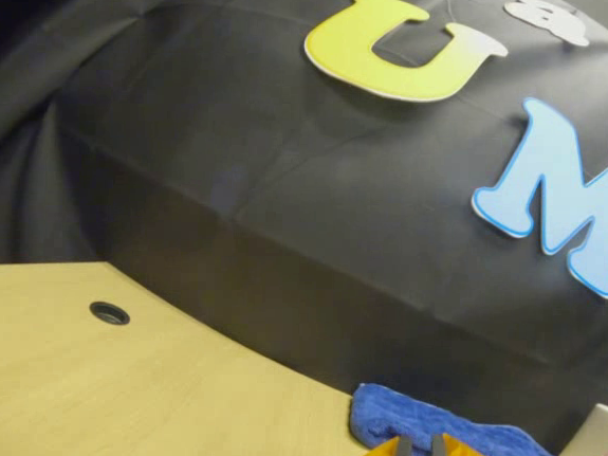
Q: If I'm looking through this camera, how far away is point x=215, y=294? Measure in mm. No need to be exact.
A: 519 mm
Q: Estimate how far from the lens point x=409, y=114 is. Measure in mm. No need to be exact.
A: 530 mm
Q: Let me know the depth of point x=329, y=260. Measure in mm. No need to be exact.
A: 501 mm
